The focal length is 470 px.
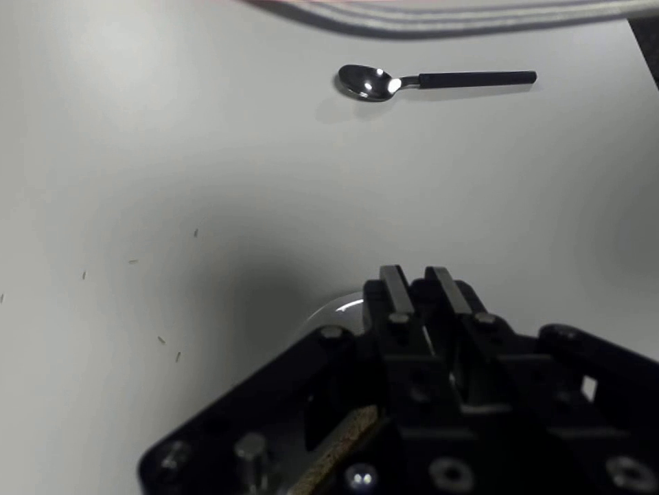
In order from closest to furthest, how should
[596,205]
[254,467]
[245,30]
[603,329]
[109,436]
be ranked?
[254,467] < [109,436] < [603,329] < [596,205] < [245,30]

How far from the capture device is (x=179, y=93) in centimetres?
45.4

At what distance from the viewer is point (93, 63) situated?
0.471 m

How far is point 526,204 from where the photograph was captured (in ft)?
1.322

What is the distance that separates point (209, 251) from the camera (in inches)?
15.20

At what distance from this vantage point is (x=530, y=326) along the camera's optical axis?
0.359m

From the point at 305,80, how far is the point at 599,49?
0.297m

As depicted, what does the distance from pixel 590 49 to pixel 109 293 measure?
507 millimetres

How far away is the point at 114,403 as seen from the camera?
0.337 meters

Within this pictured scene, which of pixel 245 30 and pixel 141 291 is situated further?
pixel 245 30

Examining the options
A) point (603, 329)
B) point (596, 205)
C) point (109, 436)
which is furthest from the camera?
point (596, 205)

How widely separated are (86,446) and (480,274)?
316mm

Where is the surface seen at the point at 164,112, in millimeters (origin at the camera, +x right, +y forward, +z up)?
(-157, 445, 128)

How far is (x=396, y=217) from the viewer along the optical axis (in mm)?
398

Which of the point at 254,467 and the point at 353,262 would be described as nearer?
the point at 254,467

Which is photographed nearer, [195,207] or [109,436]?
[109,436]

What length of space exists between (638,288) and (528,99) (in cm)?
19.7

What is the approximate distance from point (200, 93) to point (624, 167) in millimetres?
395

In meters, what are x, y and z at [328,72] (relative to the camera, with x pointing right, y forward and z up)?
(-0.001, 0.464, 0.173)

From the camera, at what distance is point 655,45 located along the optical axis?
4.977 feet

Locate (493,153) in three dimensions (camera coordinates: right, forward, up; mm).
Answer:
(147, 424, 84)

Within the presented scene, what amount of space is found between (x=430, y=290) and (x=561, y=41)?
444 millimetres

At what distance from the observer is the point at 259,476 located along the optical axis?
0.085 meters
